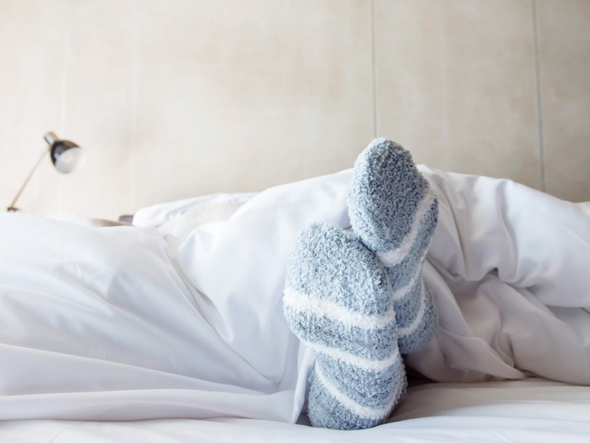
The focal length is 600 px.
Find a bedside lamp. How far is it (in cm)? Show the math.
Position in the image: (59, 159)
Edges: (6, 209), (73, 142)
Size in pixels = √((73 - 6)² + (209 - 142)²) = 95 px
Physical size ≈ 24.4 cm
Distance = focal length × physical size / size in pixels = 600 × 24.4 / 95 = 154.1 cm
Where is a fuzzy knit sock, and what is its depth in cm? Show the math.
Position in the image: (397, 232)
Edges: (378, 140), (419, 347)
Size in pixels = √((419 - 378)² + (347 - 140)²) = 211 px
Physical size ≈ 21.3 cm
Distance = focal length × physical size / size in pixels = 600 × 21.3 / 211 = 60.6 cm
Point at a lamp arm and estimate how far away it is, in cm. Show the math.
Position in the image: (26, 182)
Edges: (9, 211), (46, 147)
Size in pixels = √((46 - 9)² + (211 - 147)²) = 74 px
Physical size ≈ 19.8 cm
Distance = focal length × physical size / size in pixels = 600 × 19.8 / 74 = 160.5 cm
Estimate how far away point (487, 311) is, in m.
0.755
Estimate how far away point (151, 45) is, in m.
1.753
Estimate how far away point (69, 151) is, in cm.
153.2
